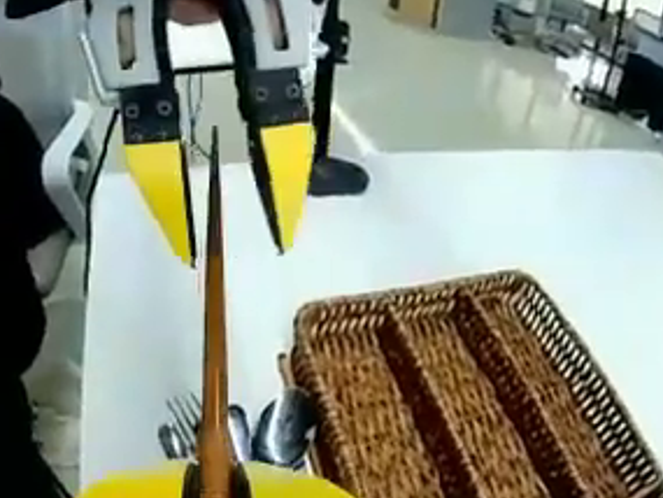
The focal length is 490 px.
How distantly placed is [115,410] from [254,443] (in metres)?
0.116

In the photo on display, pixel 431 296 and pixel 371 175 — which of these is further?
pixel 371 175

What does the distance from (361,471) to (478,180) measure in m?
0.507

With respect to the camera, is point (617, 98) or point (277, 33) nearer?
point (277, 33)

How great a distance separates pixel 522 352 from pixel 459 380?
3.24 inches

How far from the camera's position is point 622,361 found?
1.592 ft

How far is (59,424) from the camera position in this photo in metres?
1.059

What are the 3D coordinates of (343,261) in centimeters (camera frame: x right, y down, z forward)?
(1.3, 1.4, 54.2)

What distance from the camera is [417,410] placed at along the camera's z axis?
0.384 metres

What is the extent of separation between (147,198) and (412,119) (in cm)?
283.8

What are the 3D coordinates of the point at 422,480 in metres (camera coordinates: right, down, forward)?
(0.077, 0.173, 0.344)

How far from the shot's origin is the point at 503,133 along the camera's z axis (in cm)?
289.5

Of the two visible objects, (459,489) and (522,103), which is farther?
(522,103)

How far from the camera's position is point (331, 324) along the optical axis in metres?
0.436

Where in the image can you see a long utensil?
(212,343)

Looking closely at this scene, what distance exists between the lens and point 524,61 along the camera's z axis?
4.470 metres

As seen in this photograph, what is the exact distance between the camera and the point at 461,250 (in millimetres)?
589

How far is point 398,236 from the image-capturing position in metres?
0.592
